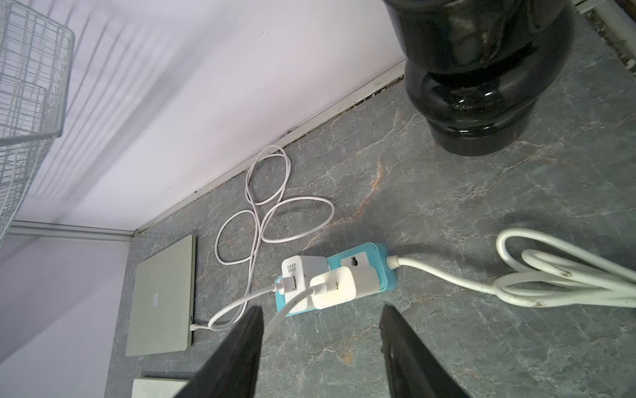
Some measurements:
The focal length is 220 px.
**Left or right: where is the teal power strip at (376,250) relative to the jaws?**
right

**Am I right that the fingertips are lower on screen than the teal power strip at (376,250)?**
yes

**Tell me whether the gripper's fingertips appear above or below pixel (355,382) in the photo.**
above

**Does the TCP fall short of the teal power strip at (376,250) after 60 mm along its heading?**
yes

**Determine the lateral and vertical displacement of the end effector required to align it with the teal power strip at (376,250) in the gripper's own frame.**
59 mm right and 67 mm down

